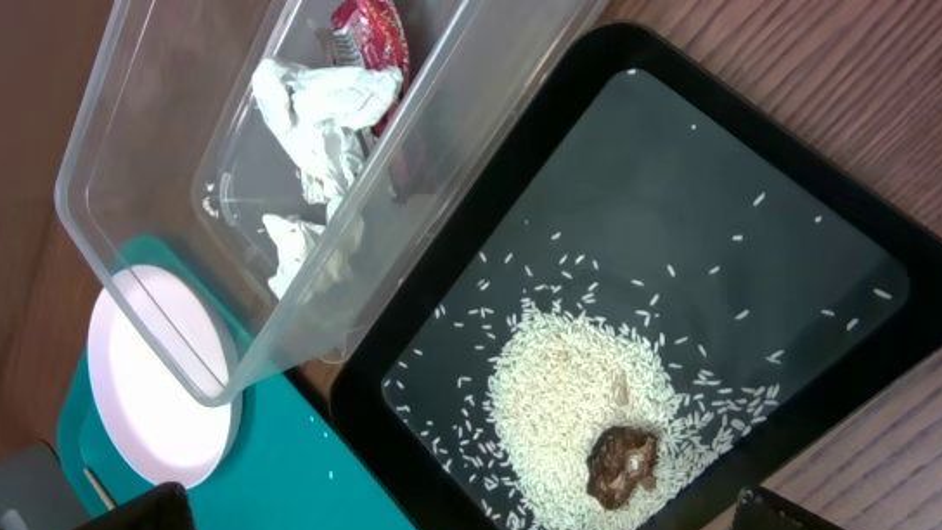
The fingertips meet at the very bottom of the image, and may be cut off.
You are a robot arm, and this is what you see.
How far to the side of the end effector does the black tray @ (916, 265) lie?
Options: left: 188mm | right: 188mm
right: 188mm
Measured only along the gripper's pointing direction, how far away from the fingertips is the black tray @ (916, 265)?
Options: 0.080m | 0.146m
0.146m
